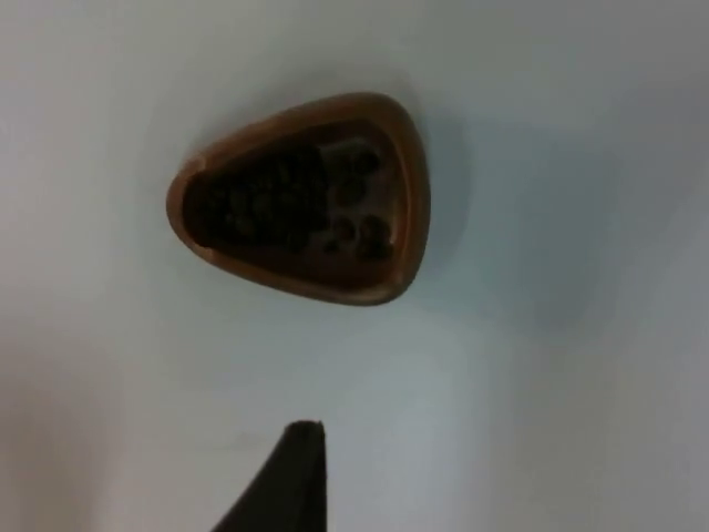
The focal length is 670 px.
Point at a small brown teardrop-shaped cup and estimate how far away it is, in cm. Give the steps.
Pixel: (328, 270)
Edges: (167, 199), (429, 199)
Span in pixels = 429 − 167 = 262 px
Actual span ≈ 9.3 cm
Distance = focal length × actual span ÷ span in pixels = 670 × 9.3 ÷ 262 = 23.8 cm
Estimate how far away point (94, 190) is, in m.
0.265
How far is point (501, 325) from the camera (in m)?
0.264
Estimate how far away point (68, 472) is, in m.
0.289
